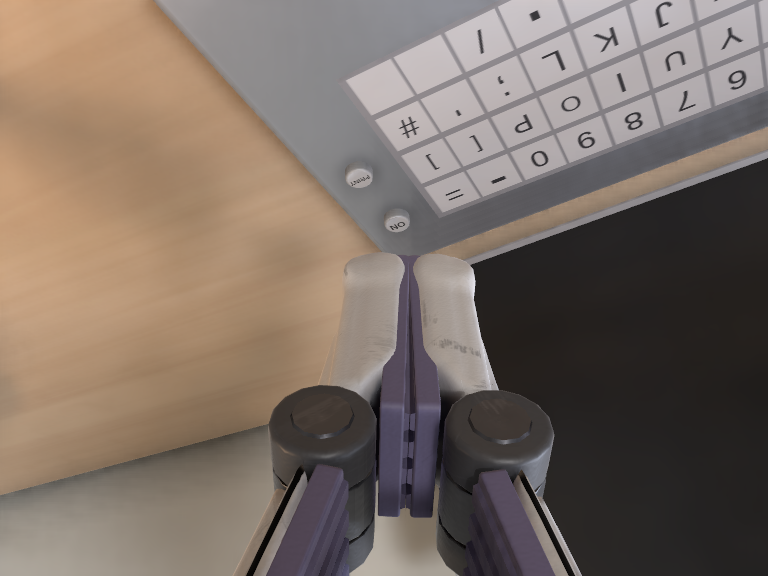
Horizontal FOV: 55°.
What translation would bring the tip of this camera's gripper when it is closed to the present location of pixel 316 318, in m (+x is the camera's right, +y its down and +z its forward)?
(-0.044, 0.007, 0.297)

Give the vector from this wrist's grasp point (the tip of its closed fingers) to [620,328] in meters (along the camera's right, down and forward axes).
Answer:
(0.099, 0.007, 0.182)

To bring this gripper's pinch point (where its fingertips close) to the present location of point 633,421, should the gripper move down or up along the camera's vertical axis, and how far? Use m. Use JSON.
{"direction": "down", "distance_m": 0.045}

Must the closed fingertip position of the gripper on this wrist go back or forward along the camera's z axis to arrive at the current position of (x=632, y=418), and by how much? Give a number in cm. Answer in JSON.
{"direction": "forward", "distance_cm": 16.9}

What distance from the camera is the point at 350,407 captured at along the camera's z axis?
0.332ft

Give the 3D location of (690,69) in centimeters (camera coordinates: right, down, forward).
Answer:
(11.9, -8.5, 28.4)

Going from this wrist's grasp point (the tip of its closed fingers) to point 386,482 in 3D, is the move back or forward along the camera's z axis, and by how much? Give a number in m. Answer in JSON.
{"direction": "back", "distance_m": 0.024}

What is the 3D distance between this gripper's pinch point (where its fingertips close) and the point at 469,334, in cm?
1.9

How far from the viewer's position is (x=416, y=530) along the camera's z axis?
47.2 centimetres

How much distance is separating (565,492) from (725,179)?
0.15 metres

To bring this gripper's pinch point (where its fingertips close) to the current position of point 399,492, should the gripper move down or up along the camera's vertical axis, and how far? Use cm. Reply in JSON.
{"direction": "down", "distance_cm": 2.1}

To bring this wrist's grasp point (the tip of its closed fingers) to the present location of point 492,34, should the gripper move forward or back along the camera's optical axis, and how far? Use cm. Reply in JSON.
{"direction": "forward", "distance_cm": 12.8}

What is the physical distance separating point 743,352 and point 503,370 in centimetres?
10.0

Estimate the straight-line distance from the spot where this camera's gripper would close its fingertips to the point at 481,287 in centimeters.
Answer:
22.2

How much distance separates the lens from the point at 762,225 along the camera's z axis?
305 millimetres

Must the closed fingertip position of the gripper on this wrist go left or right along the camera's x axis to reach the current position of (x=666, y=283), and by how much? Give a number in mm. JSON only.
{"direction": "right", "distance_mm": 118}

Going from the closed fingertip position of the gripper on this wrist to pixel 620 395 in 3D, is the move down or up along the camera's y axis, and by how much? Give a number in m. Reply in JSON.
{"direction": "down", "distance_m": 0.035}

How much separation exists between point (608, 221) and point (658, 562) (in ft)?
0.48

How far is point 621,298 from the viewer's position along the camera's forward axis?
0.32 metres

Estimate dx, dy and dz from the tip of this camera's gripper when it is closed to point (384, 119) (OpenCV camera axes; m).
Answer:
(-0.004, -0.079, 0.157)
